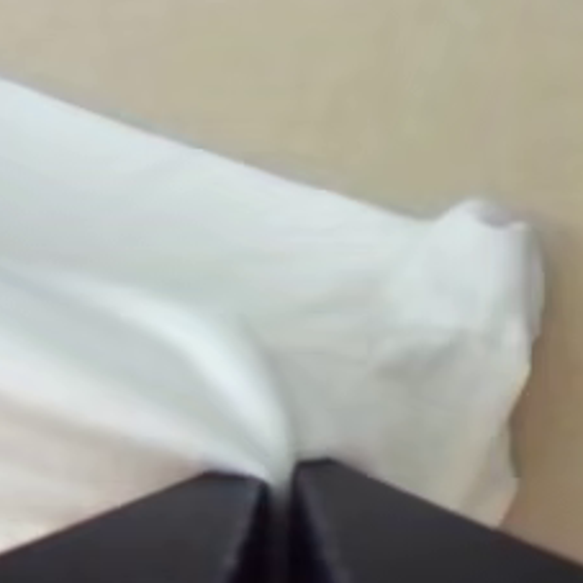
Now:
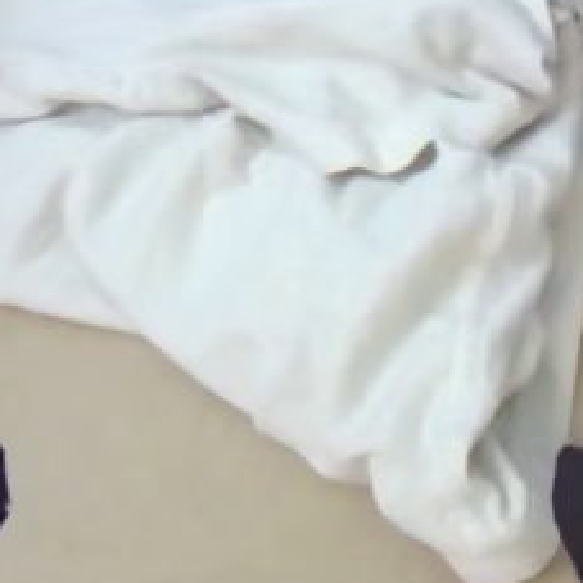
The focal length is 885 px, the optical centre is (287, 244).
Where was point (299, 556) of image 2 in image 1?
out of view
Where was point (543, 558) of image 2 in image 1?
out of view
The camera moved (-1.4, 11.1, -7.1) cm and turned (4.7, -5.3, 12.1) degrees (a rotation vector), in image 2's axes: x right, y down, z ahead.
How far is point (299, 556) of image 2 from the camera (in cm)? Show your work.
In image 1: out of view, so can't triangulate
Depth by eye ≈ 27.7 cm
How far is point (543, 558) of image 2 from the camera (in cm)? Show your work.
In image 1: out of view, so can't triangulate
Depth by eye ≈ 23.4 cm
